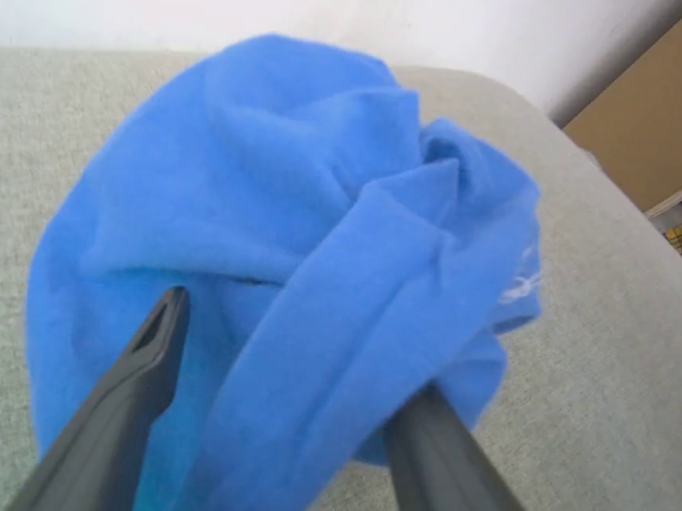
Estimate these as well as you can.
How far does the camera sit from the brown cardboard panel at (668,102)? 826 mm from the camera.
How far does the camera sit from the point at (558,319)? 266 mm from the camera.
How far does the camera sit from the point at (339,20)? 479 mm from the camera.
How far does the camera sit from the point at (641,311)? 317 mm from the camera.
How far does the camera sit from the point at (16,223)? 140 mm from the camera.
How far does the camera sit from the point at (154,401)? 73 mm from the camera.
